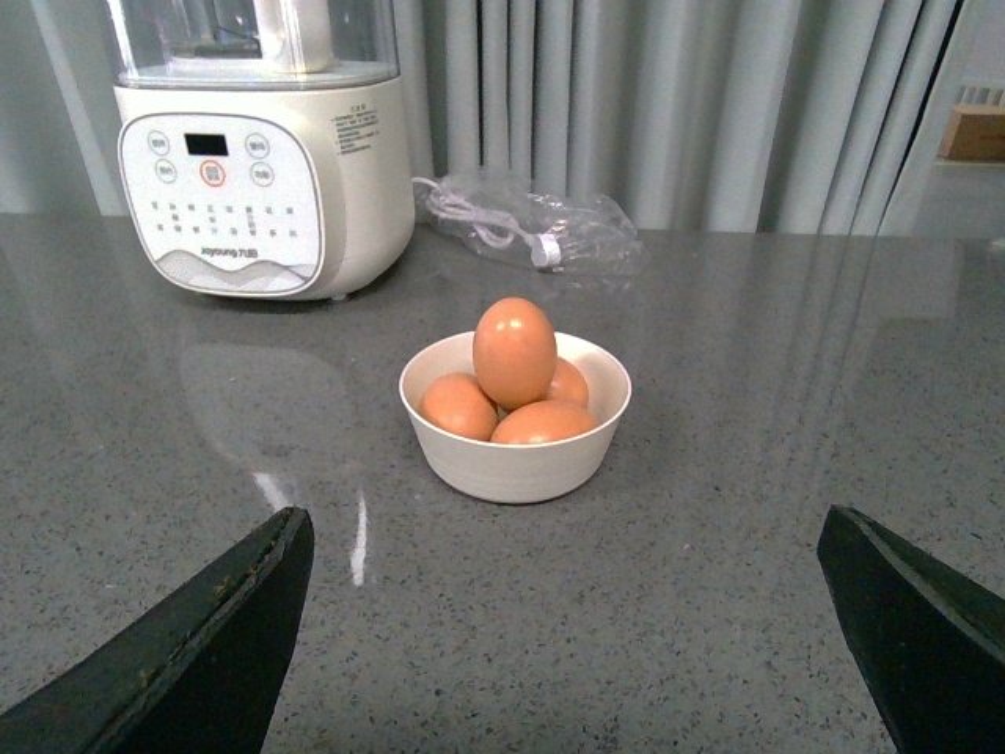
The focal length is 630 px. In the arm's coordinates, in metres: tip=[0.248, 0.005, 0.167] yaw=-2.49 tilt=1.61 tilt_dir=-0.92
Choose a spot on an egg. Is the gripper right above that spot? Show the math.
Egg: at (515, 352)
Going straight down, the gripper lands: below the image
Error right in the image ≈ -0.005 m
Error up in the image ≈ 0.198 m
Image right, in the arm's axes = (cos(yaw), sin(yaw)) = (cos(-2.49), sin(-2.49)) = (-0.795, -0.606)
Image up, in the arm's axes = (-sin(yaw), cos(yaw)) = (0.606, -0.795)
Move = error right * image right + error up * image up = -0.005 * (-0.795, -0.606) + 0.198 * (0.606, -0.795) = (0.124, -0.154) m
New position = tip + move = (0.248, 0.005) + (0.124, -0.154) = (0.372, -0.149) m
Length of the move = sqrt(0.124^2 + (-0.154)^2) = 0.198 m
Lined up (within 0.02 m)? 0.198 >= 0.02, so no
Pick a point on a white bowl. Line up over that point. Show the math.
White bowl: at (518, 464)
Going straight down, the gripper lands: below the image
Error right in the image ≈ -0.004 m
Error up in the image ≈ 0.155 m
Image right, in the arm's axes = (cos(yaw), sin(yaw)) = (cos(-2.49), sin(-2.49)) = (-0.795, -0.606)
Image up, in the arm's axes = (-sin(yaw), cos(yaw)) = (0.606, -0.795)
Move = error right * image right + error up * image up = -0.004 * (-0.795, -0.606) + 0.155 * (0.606, -0.795) = (0.097, -0.121) m
New position = tip + move = (0.248, 0.005) + (0.097, -0.121) = (0.345, -0.116) m
Length of the move = sqrt(0.097^2 + (-0.121)^2) = 0.155 m
Lined up before moving (within 0.02 m)? 0.155 >= 0.02, so no
